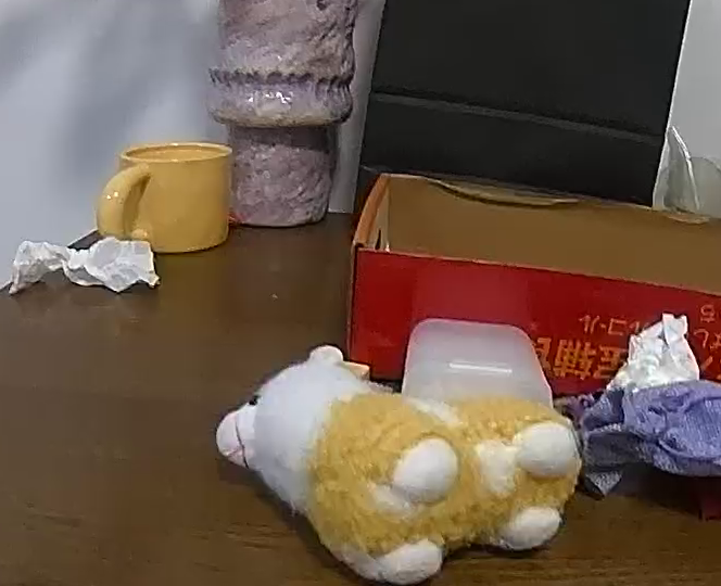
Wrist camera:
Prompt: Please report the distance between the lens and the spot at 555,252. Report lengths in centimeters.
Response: 63.4

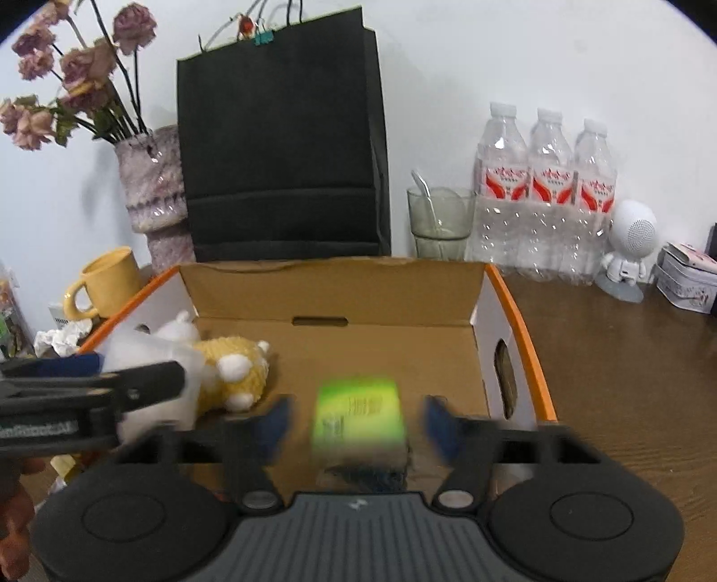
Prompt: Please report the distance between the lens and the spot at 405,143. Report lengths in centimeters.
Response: 39.7

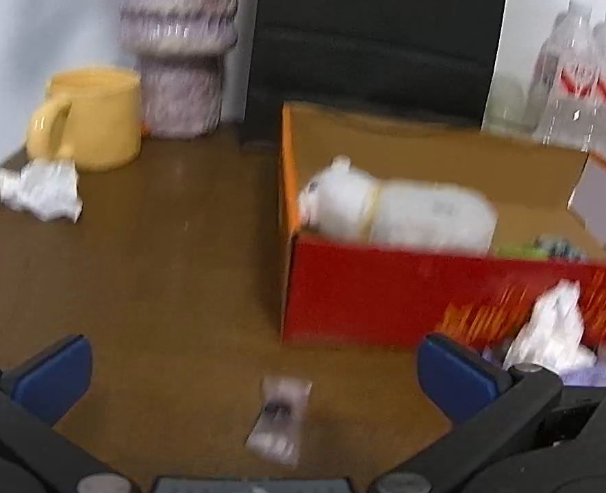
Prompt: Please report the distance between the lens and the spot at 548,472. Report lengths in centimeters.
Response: 6.2

